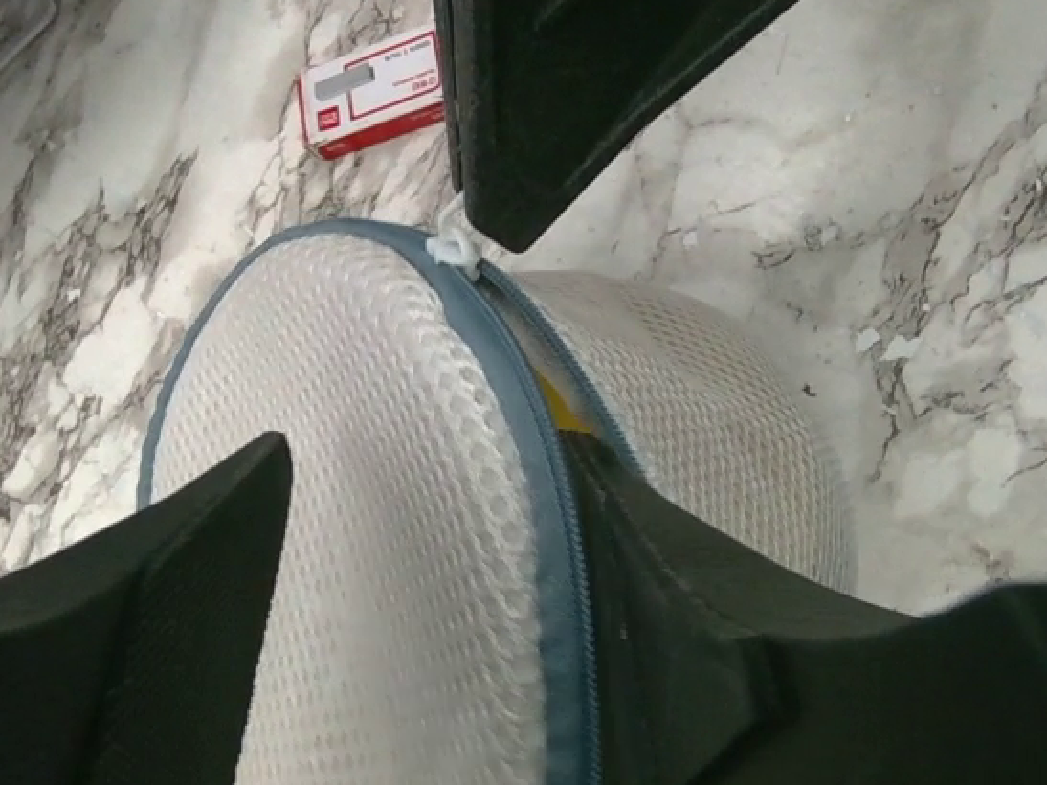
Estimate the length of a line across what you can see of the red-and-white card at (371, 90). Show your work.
Physical size ≈ 4.0 cm
Endpoints: (357, 50), (389, 139)
Size in pixels = sqrt((389 - 357)^2 + (139 - 50)^2) = 95 px
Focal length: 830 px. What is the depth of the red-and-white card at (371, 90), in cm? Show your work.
Distance from the camera = focal length * physical size / size in pixels = 830 * 4.0 / 95 = 34.9 cm
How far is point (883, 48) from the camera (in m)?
0.284
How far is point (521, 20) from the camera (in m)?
0.113
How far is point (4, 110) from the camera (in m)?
0.446
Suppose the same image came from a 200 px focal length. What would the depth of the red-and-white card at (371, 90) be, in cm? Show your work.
Distance from the camera = focal length * physical size / size in pixels = 200 * 4.0 / 95 = 8.4 cm
